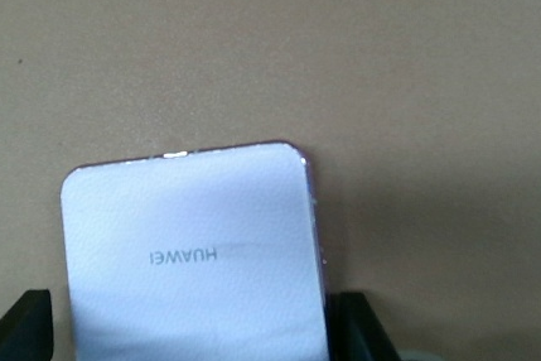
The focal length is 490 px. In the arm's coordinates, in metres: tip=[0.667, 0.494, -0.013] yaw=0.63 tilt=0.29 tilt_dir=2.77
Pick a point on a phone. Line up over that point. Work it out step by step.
Phone: at (194, 290)
Where the gripper would land: (200, 305)
Offset right in the image ≈ 0.003 m
Offset up in the image ≈ 0.009 m
Image right, in the arm's axes = (cos(yaw), sin(yaw)) = (cos(0.63), sin(0.63)) = (0.808, 0.589)
Image up, in the arm's axes = (-sin(yaw), cos(yaw)) = (-0.589, 0.808)
Move = offset right × image right + offset up × image up = 0.003 × (0.808, 0.589) + 0.009 × (-0.589, 0.808) = (-0.003, 0.009) m
Goal = tip + move = (0.667, 0.494) + (-0.003, 0.009) = (0.664, 0.503) m
Distance to move = √((-0.003)² + 0.009²) = 0.009 m
Lined up before the move (within 0.02 m)? 0.009 < 0.02, so yes
